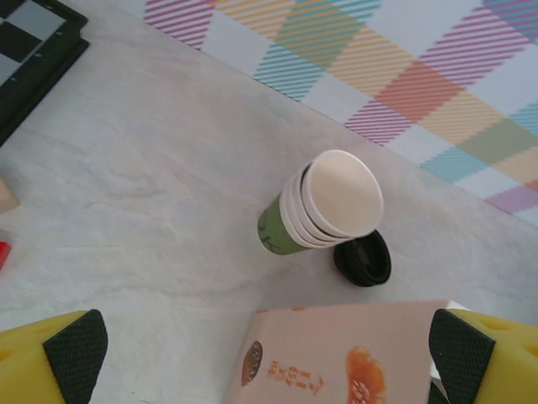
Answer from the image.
Input: Moving the center of a region of interest from the mint-green cup over to the black lid, is the horizontal move to the left or right?
Output: right
Input: To widen the gap between the black lid and the mint-green cup, which way in the picture should the black lid be slid, left or right?
Output: right
